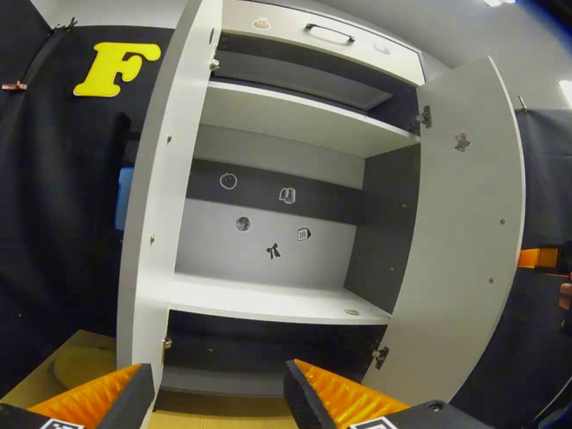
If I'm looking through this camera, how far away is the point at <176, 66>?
Approx. 182mm.
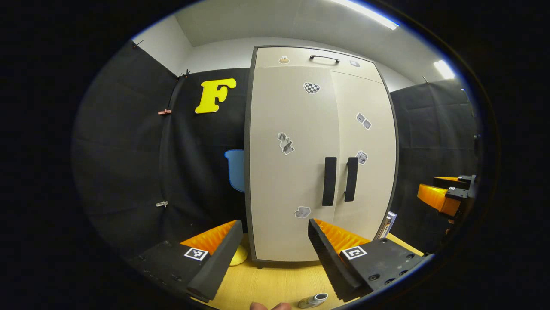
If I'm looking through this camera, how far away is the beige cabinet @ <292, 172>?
Approx. 347mm.
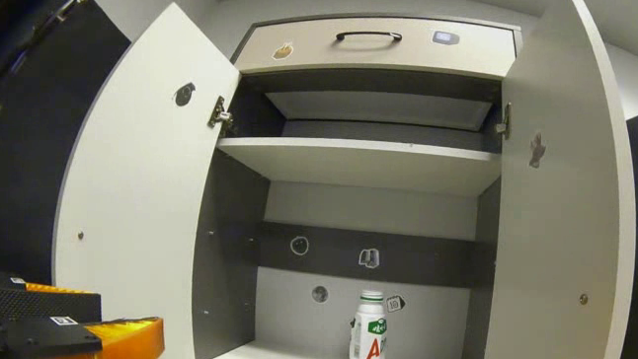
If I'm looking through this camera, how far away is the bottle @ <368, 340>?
Approx. 462mm.
